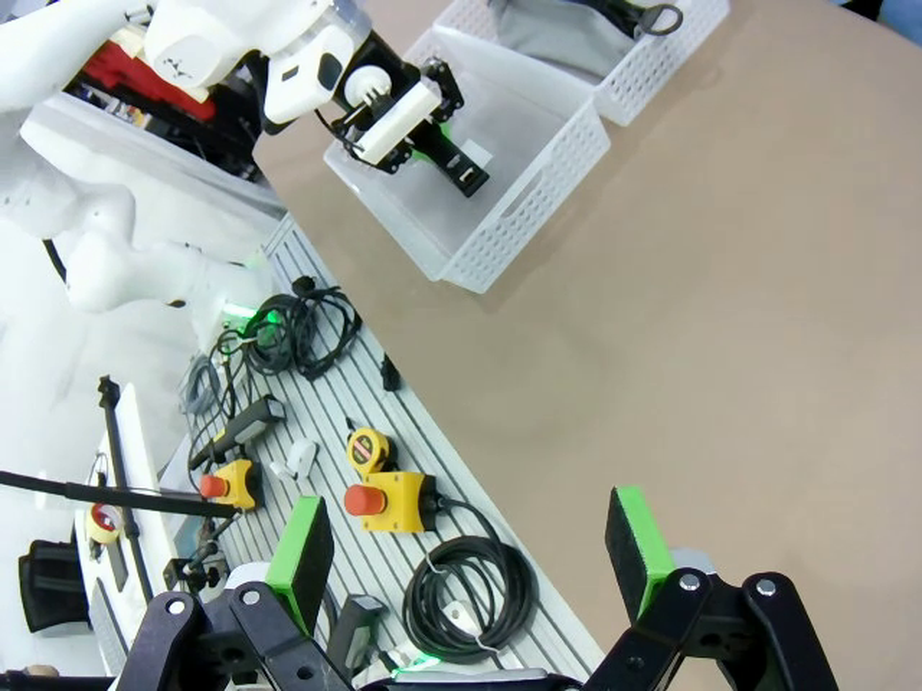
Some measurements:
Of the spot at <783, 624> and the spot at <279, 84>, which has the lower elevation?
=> spot at <279, 84>
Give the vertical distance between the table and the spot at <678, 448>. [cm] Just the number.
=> 0.0
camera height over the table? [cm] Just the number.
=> 39.4
